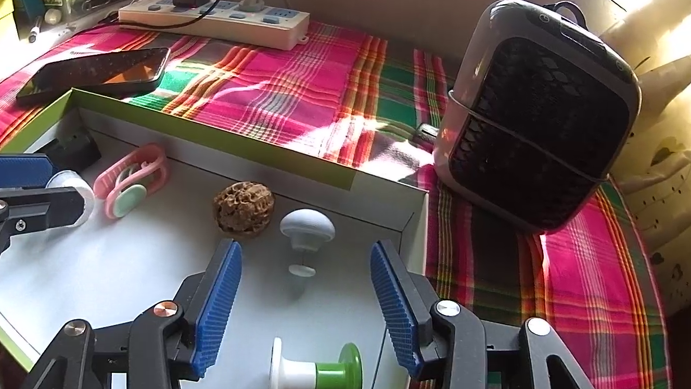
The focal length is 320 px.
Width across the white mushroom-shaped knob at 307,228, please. 2.0 centimetres or so.
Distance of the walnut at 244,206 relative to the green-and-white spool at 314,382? I get 7.9 centimetres.
